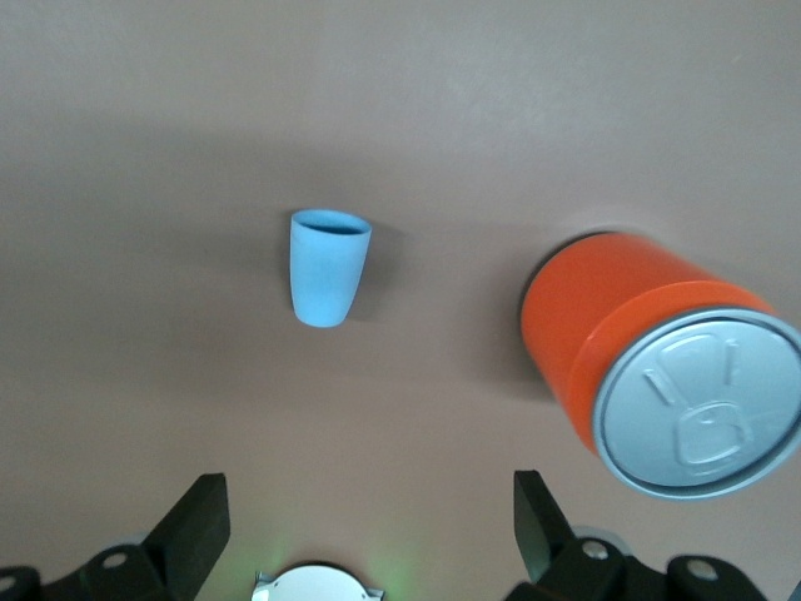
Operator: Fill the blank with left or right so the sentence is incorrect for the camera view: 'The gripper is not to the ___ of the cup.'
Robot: right
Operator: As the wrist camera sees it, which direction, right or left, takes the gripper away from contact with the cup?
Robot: right
